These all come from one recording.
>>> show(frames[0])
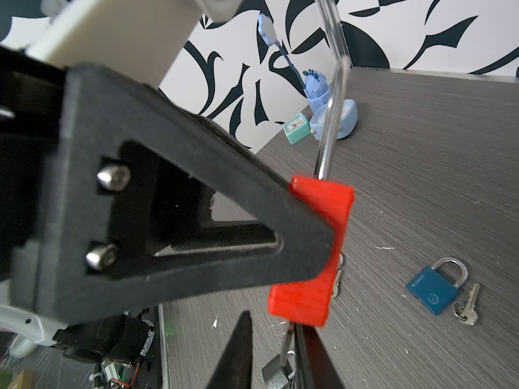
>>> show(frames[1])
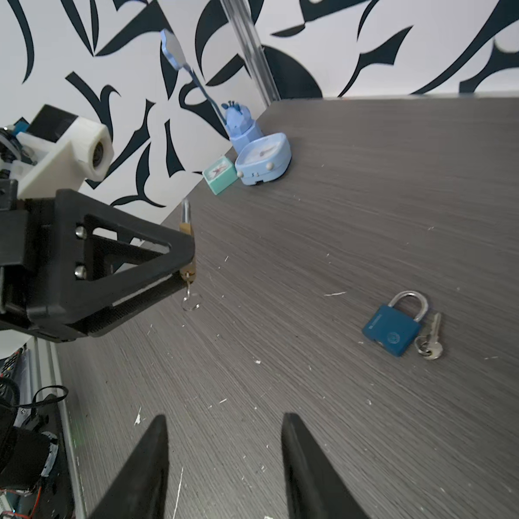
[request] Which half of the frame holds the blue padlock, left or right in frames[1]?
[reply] right
